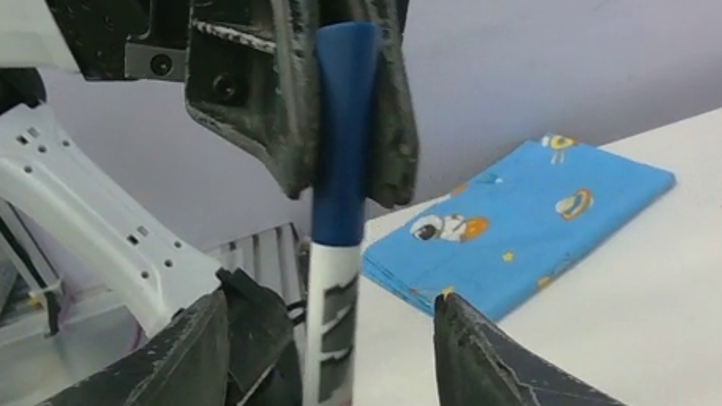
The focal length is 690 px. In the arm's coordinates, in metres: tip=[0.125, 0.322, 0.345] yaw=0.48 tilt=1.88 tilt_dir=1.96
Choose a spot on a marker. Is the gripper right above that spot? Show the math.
Marker: pixel (348, 40)
Where the gripper would land: (330, 304)
Gap right in the image: about 0.018 m
Gap up in the image: about 0.007 m
Image right, in the arm's axes = (cos(yaw), sin(yaw)) = (cos(0.48), sin(0.48)) = (0.887, 0.462)
Image up, in the arm's axes = (-sin(yaw), cos(yaw)) = (-0.462, 0.887)
Move = gap right * image right + gap up * image up = 0.018 * (0.887, 0.462) + 0.007 * (-0.462, 0.887) = (0.013, 0.015) m
Target = tip + move = (0.125, 0.322) + (0.013, 0.015) = (0.138, 0.337) m
Length of the move = sqrt(0.013^2 + 0.015^2) = 0.01985 m
Lined up (within 0.02 m)? 0.01985 < 0.02, so yes
